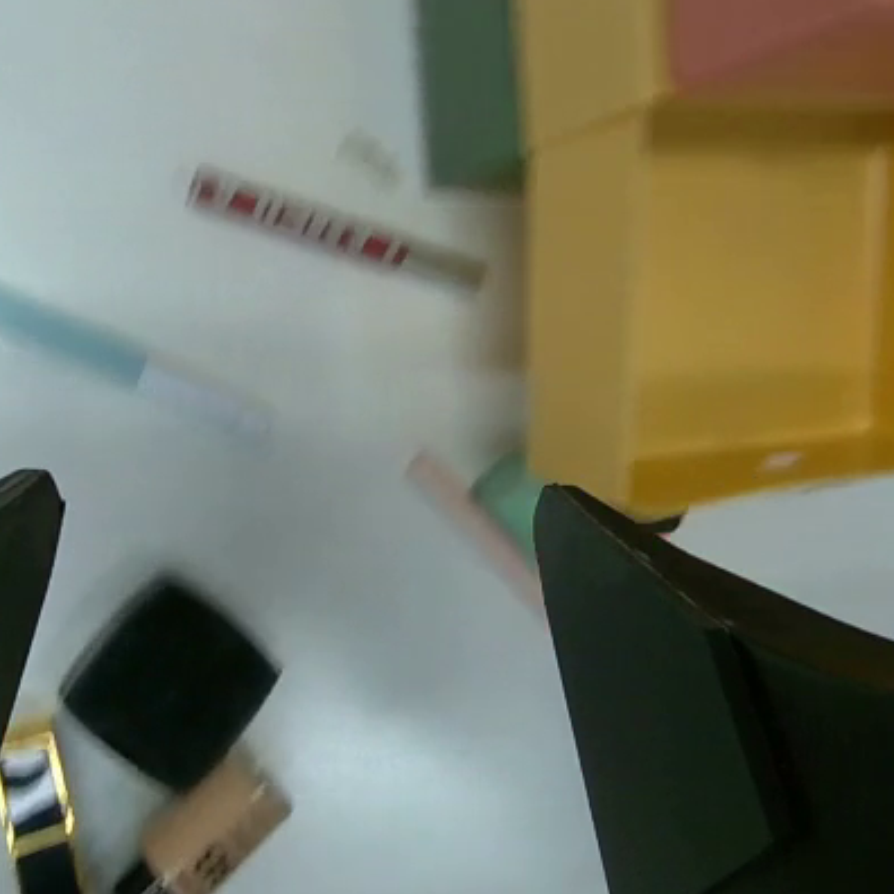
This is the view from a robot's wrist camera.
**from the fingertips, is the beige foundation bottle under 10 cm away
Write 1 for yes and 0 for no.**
0

